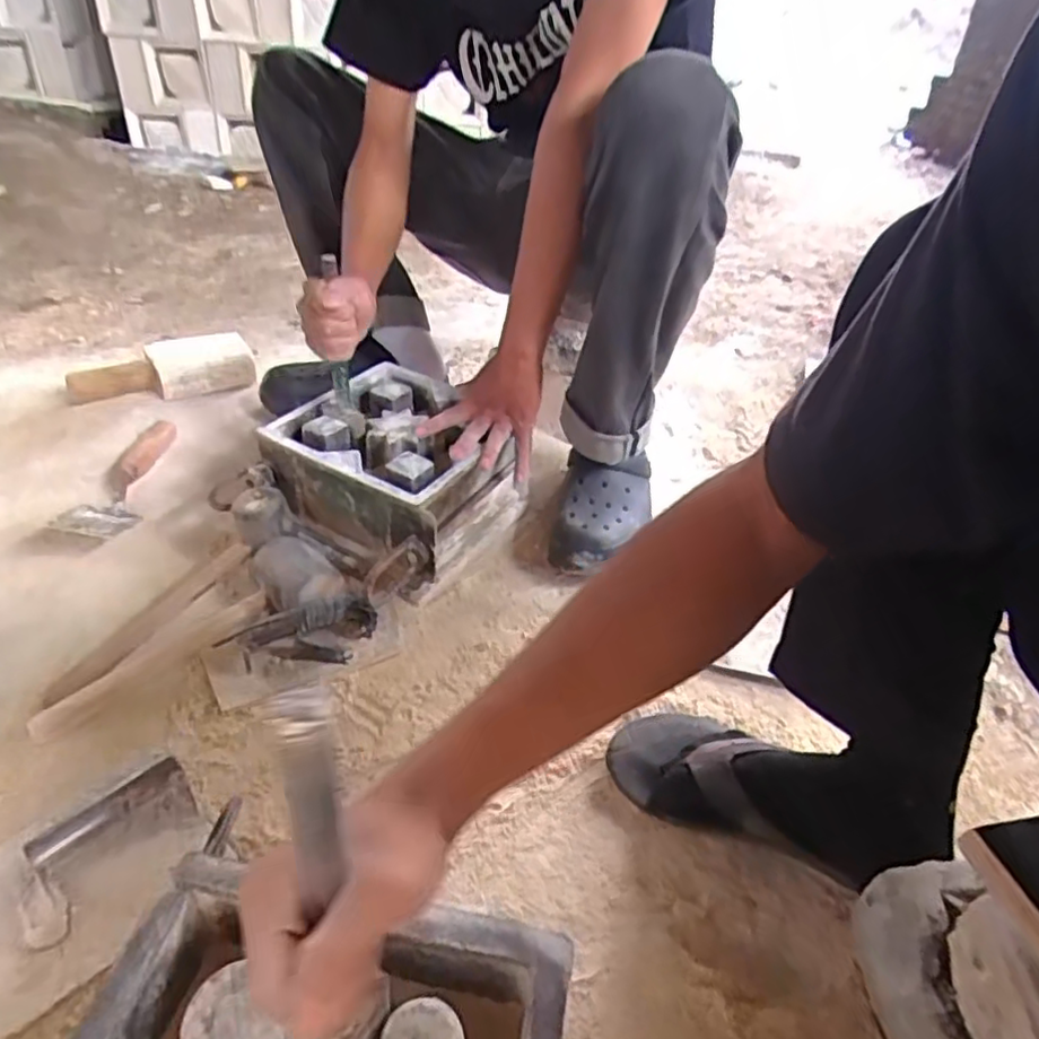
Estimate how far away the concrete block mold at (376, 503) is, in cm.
88.7
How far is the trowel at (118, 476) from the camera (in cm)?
90.2
